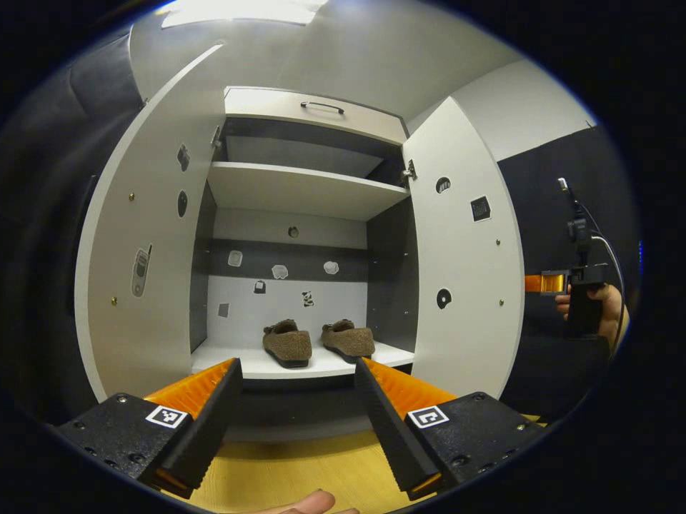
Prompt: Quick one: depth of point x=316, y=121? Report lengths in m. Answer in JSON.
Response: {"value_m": 0.462}

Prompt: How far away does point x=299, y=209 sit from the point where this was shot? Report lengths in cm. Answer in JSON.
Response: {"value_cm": 64.7}

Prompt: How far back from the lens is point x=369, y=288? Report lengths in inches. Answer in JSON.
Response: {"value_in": 28.1}

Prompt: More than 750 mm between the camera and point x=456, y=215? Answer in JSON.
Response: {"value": false}

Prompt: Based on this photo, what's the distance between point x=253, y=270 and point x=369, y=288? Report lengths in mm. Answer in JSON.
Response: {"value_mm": 359}

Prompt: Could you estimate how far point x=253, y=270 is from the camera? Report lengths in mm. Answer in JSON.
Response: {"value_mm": 604}

